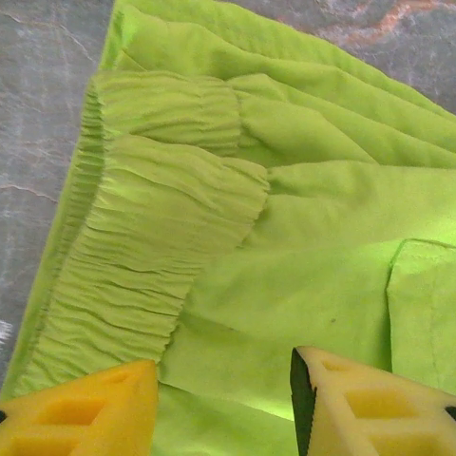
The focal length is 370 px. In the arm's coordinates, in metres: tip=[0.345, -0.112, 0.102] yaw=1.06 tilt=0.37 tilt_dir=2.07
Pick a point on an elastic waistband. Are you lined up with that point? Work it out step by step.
Elastic waistband: at (157, 247)
Where the gripper would land: (195, 296)
Offset right in the image ≈ -0.014 m
Offset up in the image ≈ 0.021 m
Image right, in the arm's axes = (cos(yaw), sin(yaw)) = (cos(1.06), sin(1.06)) = (0.489, 0.872)
Image up, in the arm's axes = (-sin(yaw), cos(yaw)) = (-0.872, 0.489)
Move = offset right · image right + offset up · image up = -0.014 · (0.489, 0.872) + 0.021 · (-0.872, 0.489) = (-0.025, -0.002) m
Target = tip + move = (0.345, -0.112) + (-0.025, -0.002) = (0.320, -0.114) m
Distance to move = √((-0.025)² + (-0.002)²) = 0.025 m
Lined up (within 0.02 m)? 0.025 ≥ 0.02, so no
